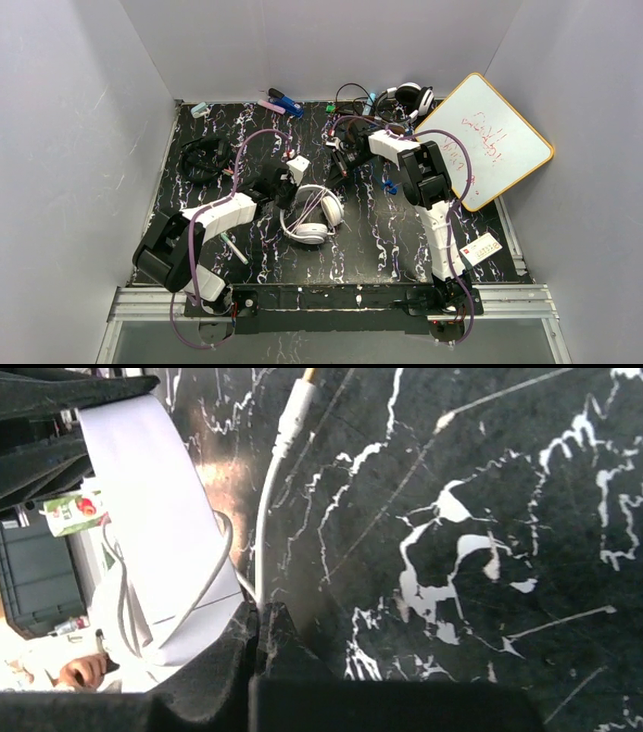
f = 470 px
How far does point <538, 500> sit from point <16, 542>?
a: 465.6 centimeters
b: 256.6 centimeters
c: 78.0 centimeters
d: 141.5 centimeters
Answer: b
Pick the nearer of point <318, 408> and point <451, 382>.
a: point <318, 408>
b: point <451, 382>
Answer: b
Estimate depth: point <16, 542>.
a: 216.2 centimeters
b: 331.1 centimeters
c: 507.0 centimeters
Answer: a
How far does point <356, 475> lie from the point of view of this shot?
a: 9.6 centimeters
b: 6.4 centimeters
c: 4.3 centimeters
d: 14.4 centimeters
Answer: d
